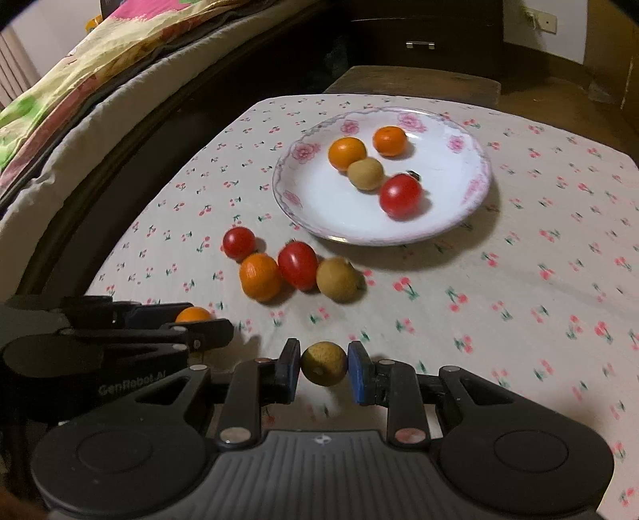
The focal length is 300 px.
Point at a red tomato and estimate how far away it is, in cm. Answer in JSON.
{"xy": [296, 261], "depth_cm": 21.2}
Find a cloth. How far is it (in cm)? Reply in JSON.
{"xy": [524, 297], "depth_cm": 17.7}
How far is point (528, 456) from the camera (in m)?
0.042
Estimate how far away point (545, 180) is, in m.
0.220
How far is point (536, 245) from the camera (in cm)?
19.2
